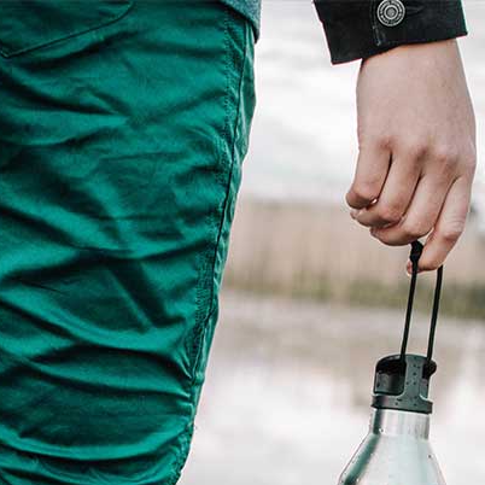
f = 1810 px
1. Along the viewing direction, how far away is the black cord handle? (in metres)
Approx. 1.26 meters
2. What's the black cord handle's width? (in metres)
Approx. 0.02 meters
